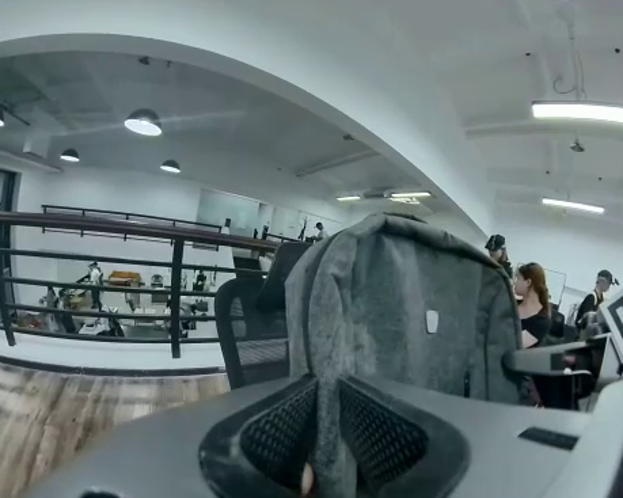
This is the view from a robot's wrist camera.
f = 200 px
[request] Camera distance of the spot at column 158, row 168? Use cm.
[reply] 512.6 cm.
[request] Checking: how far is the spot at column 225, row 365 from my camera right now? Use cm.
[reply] 40.1 cm.
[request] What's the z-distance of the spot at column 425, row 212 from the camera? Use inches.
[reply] 229.6 in.
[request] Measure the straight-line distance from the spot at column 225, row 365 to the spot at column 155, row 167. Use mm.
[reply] 6862 mm.
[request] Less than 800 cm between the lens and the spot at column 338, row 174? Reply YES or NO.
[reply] YES.
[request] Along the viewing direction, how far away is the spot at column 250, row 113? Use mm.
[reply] 3920 mm.
